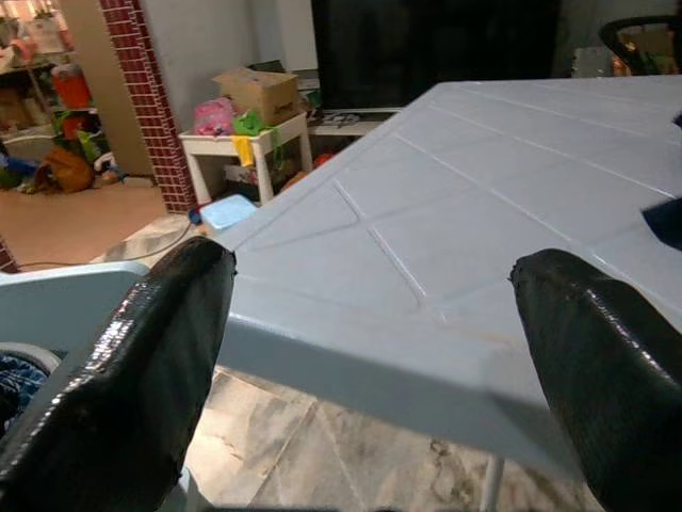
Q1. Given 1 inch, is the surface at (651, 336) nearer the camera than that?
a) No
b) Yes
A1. a)

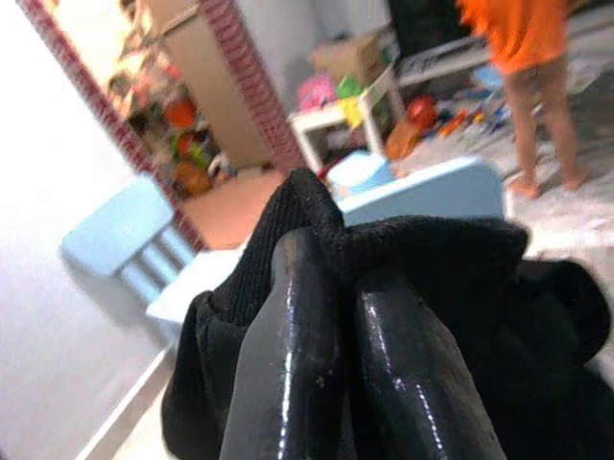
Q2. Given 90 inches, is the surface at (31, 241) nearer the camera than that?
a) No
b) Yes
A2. b)

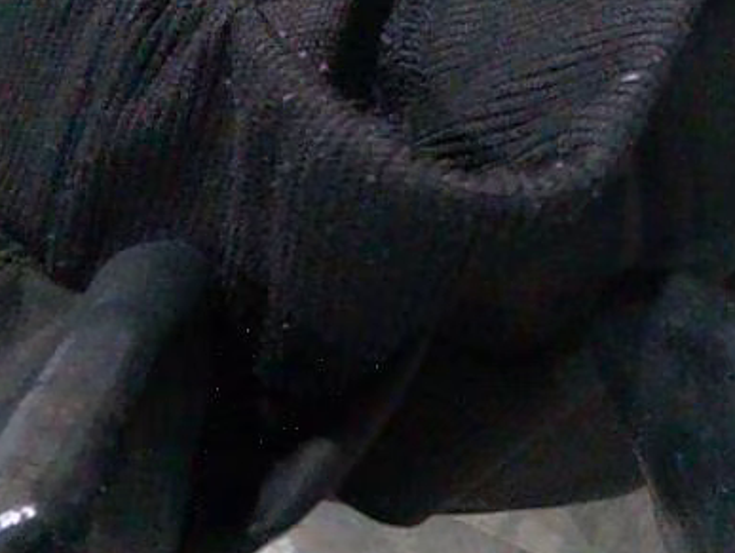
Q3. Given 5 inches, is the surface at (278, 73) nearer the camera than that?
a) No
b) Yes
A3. b)

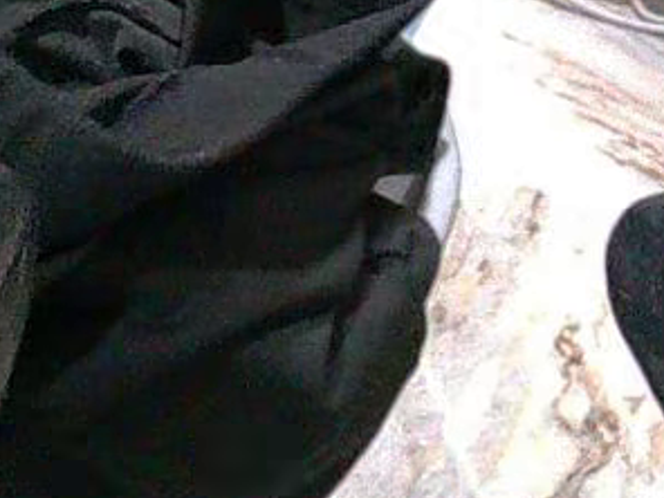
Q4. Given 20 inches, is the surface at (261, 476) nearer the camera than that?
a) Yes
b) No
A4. a)

